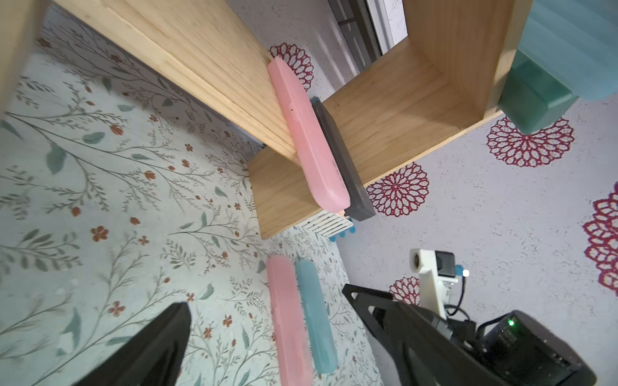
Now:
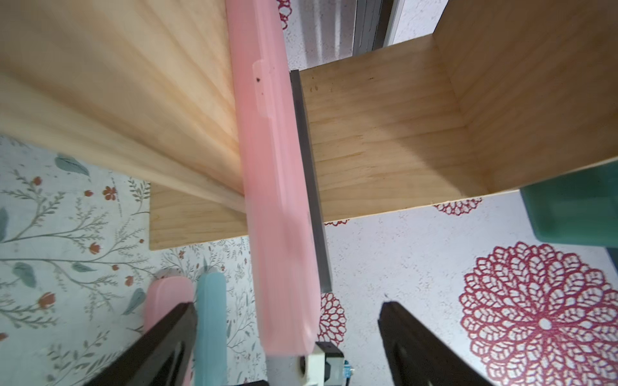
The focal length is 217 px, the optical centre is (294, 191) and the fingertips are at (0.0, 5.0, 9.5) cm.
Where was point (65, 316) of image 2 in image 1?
[233, 264]
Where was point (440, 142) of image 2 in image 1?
[433, 100]
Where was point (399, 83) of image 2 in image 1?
[393, 76]
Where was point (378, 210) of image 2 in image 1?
[399, 162]
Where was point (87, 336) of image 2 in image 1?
[243, 278]
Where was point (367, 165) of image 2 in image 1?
[384, 137]
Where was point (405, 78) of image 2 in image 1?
[396, 71]
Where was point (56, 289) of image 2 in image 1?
[226, 250]
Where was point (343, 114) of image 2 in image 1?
[359, 113]
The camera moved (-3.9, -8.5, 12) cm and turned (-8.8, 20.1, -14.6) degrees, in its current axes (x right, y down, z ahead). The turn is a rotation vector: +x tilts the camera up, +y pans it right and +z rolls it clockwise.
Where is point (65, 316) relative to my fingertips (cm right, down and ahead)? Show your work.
Same point in image 1: (233, 264)
Lens distortion: small
Without the rotation = (233, 264) rotated by (8.8, -20.1, 14.6) degrees = (126, 208)
Parallax in y = 208 - 316 = -108 px
Pixels from centre = 208 - 191 = 17 px
Depth = (focal length × move down - pixels from centre × move ahead) / parallax = (217 × (-8.5) - 17 × 12) / (-108) = (-1844.5 - 204) / (-108) = -2048.5 / (-108) = 19.0 cm
Right of the camera ≈ -20.1 cm
Down from the camera ≈ 10.5 cm
From the fingertips = (right, down, depth) - fingertips = (-20.1, 10.5, 19.0) - (0.0, 5.0, 9.5) = (-20.1, 5.5, 9.5) cm
Between the fingers? no
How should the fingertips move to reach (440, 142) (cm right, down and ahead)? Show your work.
Same point in image 1: (433, 100)
Lens distortion: small
Without the rotation = (433, 100) rotated by (8.8, -20.1, 14.6) degrees = (367, 103)
Parallax in x = 367 - 440 = -73 px
Pixels from centre = 367 - 294 = 73 px
Depth = (focal length × move right - pixels from centre × move ahead) / parallax = (217 × (-3.9) - 73 × 12) / (-73) = (-846.3 - 876) / (-73) = -1722.3 / (-73) = 23.6 cm
Right of the camera ≈ 16.0 cm
Down from the camera ≈ -5.1 cm
From the fingertips = (right, down, depth) - fingertips = (16.0, -5.1, 23.6) - (0.0, 5.0, 9.5) = (16.0, -10.1, 14.1) cm
Between the fingers? no
